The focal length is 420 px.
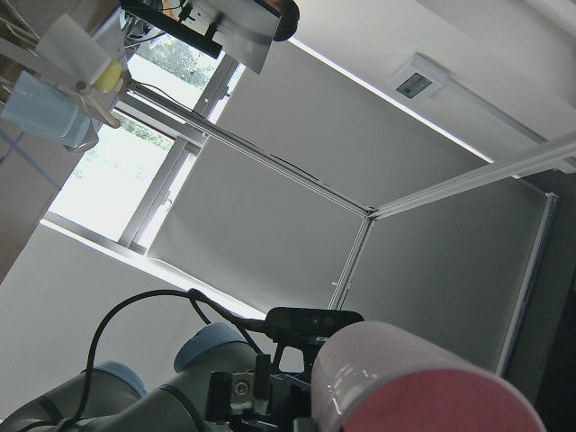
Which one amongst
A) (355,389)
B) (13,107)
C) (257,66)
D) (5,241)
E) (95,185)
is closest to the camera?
(355,389)

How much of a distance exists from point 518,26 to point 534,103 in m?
0.433

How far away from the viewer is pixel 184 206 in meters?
2.503

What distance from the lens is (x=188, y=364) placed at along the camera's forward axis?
1.287 feet

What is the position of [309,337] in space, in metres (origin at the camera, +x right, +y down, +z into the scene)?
(0.018, 0.105, 0.371)

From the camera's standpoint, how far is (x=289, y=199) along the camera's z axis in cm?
264.5

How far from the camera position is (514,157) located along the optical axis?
85.5 cm

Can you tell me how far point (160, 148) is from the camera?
2.689 meters

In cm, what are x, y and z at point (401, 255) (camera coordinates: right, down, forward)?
(76.6, 24.9, 282.7)

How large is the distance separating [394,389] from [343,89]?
285.8cm

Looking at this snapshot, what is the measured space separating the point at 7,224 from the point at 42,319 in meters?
1.412

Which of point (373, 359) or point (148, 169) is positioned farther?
point (148, 169)

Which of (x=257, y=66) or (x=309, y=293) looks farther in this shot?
(x=309, y=293)

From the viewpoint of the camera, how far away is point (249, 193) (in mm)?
2596

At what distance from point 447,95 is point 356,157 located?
674 mm

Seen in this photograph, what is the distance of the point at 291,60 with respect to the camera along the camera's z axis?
2815 mm

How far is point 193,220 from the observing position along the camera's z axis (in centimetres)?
250.4

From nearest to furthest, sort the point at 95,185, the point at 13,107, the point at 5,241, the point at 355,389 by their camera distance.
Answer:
1. the point at 355,389
2. the point at 13,107
3. the point at 5,241
4. the point at 95,185

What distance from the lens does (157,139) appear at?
2.690 m

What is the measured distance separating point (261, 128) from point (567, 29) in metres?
1.819

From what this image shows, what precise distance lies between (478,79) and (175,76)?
75.66 inches

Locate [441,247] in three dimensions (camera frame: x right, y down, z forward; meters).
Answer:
(1.060, 0.205, 2.901)
